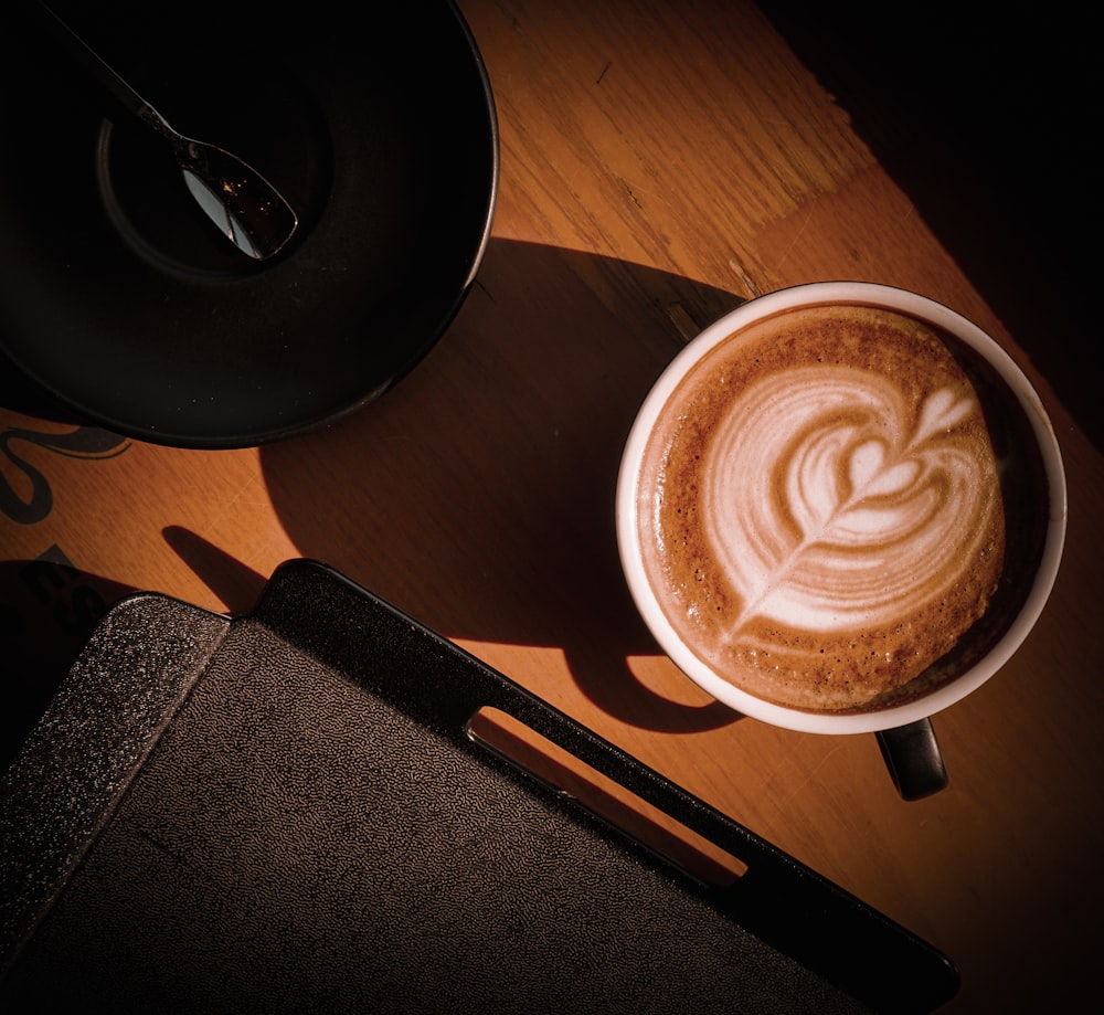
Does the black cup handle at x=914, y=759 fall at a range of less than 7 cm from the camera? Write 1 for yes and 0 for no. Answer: 0
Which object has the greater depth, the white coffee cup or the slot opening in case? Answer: the slot opening in case
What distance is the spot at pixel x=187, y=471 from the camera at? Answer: ~19.0 cm
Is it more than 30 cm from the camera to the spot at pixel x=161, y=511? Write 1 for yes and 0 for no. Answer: 0
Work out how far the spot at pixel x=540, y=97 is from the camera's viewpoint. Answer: ~18.8 cm
